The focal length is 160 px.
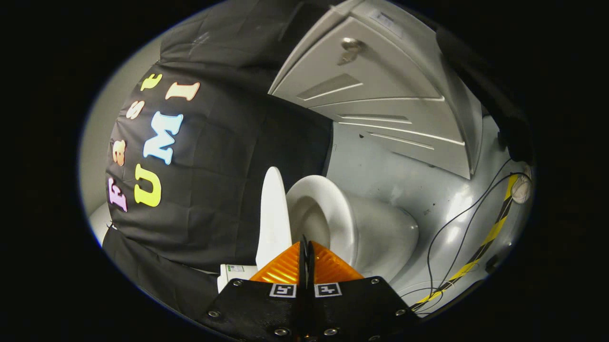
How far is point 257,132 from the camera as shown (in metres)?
0.885

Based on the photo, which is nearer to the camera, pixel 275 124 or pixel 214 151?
pixel 214 151

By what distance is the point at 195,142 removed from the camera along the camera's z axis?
29.22 inches

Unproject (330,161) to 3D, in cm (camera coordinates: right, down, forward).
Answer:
(14.2, -12.3, 103.8)

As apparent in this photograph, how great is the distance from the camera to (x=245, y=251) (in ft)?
3.005

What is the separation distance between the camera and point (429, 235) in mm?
418

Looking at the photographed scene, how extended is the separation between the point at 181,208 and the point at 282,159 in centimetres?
78.5

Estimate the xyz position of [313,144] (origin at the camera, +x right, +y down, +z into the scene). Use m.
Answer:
(0.031, -0.264, 1.063)

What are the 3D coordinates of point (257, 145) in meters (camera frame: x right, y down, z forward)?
(-0.315, -0.222, 0.898)

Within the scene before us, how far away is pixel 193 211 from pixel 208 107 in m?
0.762

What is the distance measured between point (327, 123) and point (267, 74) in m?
0.609

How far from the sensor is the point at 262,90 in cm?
81.8

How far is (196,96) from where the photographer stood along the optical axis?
67.4cm

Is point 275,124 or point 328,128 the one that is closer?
point 275,124

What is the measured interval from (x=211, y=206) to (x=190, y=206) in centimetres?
15.9

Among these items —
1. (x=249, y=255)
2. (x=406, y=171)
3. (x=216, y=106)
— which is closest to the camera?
(x=406, y=171)

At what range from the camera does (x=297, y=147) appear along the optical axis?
1.009 metres

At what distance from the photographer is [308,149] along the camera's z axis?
104.8 centimetres

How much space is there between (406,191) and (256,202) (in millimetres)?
833

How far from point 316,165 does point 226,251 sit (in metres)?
0.962

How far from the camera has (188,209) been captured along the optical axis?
763mm

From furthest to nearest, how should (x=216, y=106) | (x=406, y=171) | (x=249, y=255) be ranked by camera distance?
(x=249, y=255)
(x=216, y=106)
(x=406, y=171)
